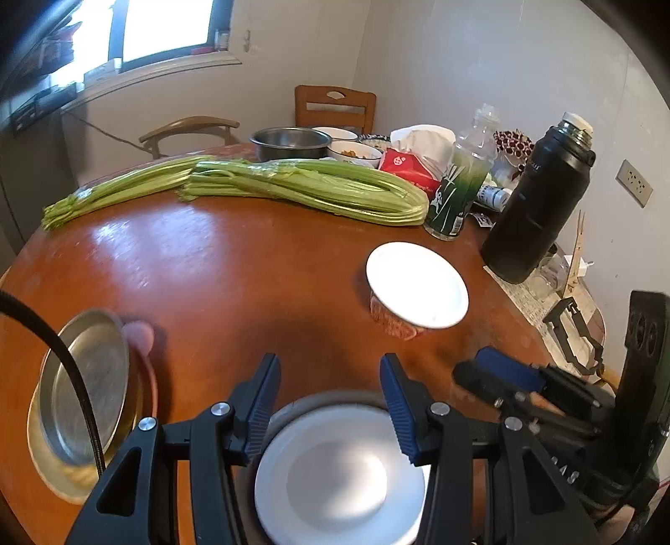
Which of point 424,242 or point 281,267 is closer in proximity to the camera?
point 281,267

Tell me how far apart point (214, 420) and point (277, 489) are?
0.291 feet

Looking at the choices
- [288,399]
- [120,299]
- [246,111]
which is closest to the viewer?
[288,399]

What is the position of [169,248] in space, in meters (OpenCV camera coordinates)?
(-0.212, -0.057, 0.283)

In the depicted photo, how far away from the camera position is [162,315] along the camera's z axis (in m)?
0.222

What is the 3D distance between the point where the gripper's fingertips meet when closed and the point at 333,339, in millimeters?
112

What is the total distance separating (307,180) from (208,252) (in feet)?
0.559

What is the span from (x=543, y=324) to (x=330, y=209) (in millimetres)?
384

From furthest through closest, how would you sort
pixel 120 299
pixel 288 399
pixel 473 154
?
pixel 473 154 > pixel 120 299 > pixel 288 399

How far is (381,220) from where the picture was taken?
0.369 m

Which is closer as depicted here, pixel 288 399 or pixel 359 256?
pixel 288 399

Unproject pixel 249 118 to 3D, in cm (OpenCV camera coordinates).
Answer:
(-40.9, -85.9, 101.0)

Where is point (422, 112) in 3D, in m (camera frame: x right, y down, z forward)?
(0.367, -0.735, 0.813)

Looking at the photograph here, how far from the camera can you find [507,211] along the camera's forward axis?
1.018 ft

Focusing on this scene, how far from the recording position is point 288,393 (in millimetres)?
200

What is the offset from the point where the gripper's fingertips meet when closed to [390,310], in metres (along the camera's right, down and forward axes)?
(0.048, -0.020, 0.078)

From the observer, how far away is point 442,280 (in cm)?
26.0

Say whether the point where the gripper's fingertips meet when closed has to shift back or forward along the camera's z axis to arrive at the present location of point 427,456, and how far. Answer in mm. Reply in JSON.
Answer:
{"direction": "back", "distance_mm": 69}

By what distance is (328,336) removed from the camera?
0.242 m

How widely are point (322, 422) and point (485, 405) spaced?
18.3cm

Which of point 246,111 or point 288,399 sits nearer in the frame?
point 288,399

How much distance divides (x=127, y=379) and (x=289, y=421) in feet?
0.366

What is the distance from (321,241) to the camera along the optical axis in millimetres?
333

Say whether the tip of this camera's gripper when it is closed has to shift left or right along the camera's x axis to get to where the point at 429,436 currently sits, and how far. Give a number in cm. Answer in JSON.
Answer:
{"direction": "right", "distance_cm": 3.0}

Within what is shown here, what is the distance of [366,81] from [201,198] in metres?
1.183

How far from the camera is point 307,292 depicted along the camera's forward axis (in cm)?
27.4

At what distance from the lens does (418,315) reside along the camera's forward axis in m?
0.210
